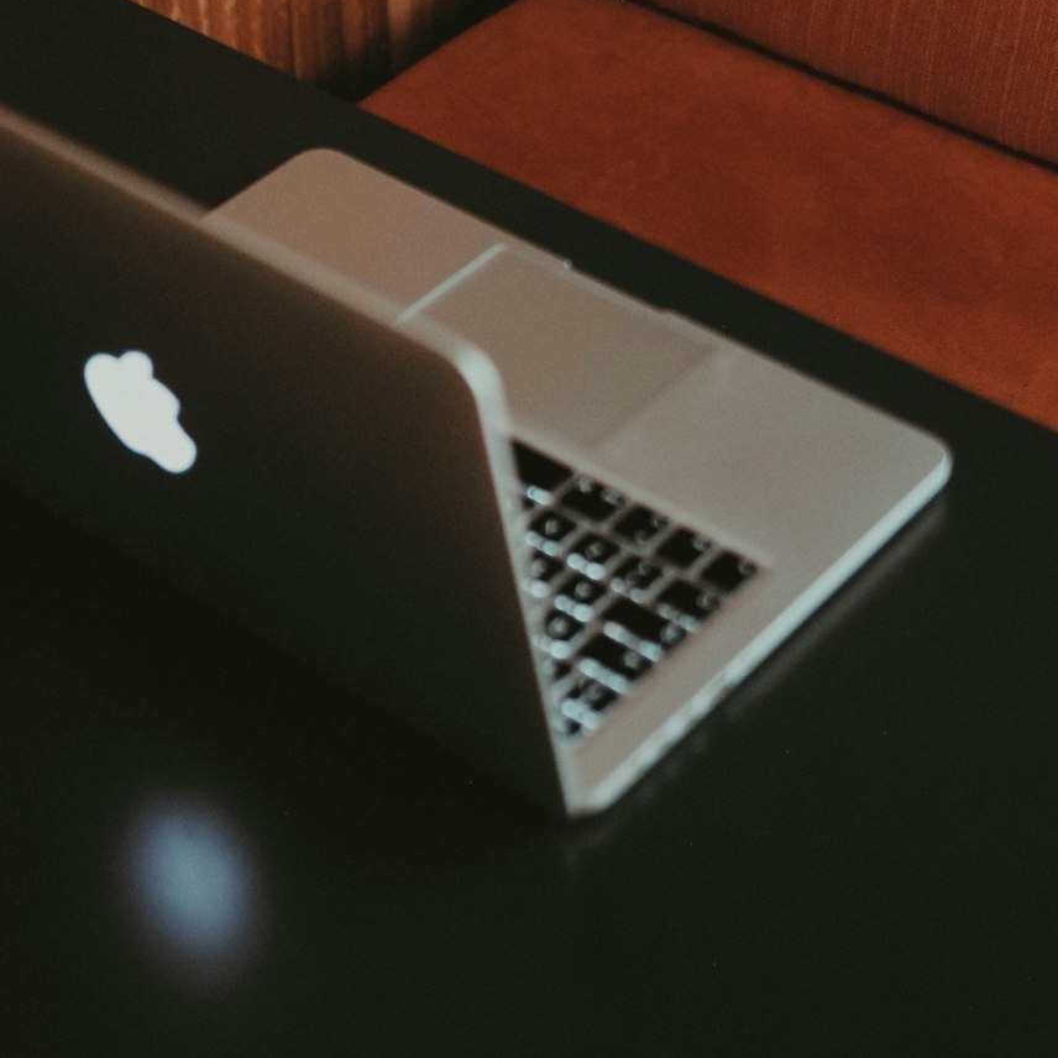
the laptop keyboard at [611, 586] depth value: 1.44 m.
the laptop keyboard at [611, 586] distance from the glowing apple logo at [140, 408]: 0.22 m.
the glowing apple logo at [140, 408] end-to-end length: 0.06 m.
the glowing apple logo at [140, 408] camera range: 1.35 m.
